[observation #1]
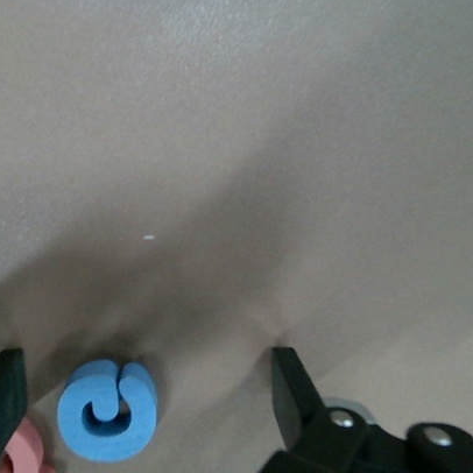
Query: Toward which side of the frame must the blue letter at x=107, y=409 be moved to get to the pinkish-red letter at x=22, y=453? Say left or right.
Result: left
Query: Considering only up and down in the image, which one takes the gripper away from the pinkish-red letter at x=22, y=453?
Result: up
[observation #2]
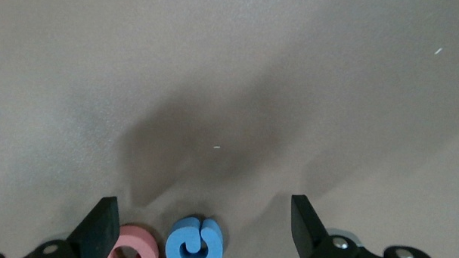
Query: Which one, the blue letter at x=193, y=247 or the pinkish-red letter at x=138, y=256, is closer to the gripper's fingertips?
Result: blue letter
